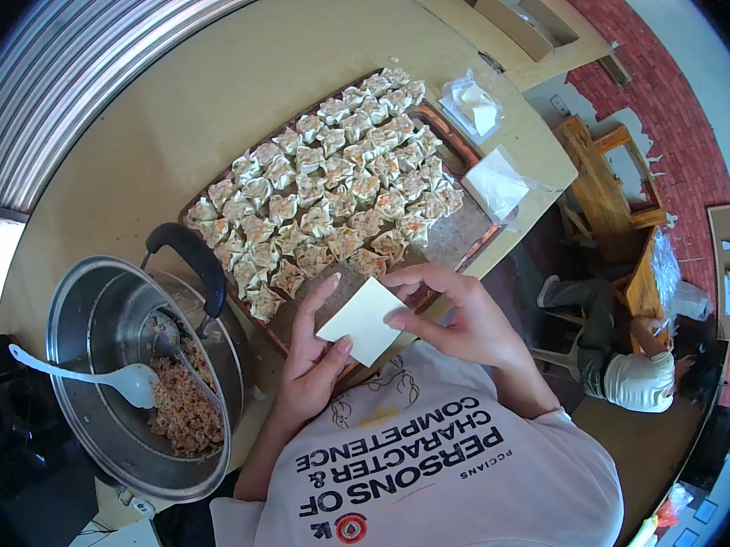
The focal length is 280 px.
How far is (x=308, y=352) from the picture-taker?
0.839ft

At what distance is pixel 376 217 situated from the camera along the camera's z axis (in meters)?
0.310

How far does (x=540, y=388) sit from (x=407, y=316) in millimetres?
199

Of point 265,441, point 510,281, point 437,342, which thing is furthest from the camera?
point 510,281

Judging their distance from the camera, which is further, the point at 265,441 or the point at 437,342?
the point at 265,441

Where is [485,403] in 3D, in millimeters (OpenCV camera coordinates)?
(120, 129, 238)

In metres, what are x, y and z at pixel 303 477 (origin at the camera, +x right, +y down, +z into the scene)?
(-0.056, 0.186, 0.201)

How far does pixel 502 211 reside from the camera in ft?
1.086

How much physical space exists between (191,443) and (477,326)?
14.18 inches

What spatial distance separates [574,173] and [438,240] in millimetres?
348

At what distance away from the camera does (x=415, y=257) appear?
0.336 metres

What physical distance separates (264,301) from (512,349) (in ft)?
0.860

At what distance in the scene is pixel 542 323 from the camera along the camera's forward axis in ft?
4.935

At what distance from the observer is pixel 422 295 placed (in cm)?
32.8

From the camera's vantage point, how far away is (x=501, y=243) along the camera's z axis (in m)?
0.357

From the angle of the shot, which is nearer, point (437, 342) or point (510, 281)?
point (437, 342)

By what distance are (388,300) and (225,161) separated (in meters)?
0.288

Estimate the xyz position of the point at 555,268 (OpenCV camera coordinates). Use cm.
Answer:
(120.6, -3.7, 147.5)

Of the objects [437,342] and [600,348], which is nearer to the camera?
[437,342]

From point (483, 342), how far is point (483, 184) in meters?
0.204

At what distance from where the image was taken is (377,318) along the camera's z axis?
0.268 meters

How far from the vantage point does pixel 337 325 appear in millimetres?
259

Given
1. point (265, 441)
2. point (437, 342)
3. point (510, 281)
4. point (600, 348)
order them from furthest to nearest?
point (510, 281) > point (600, 348) > point (265, 441) > point (437, 342)
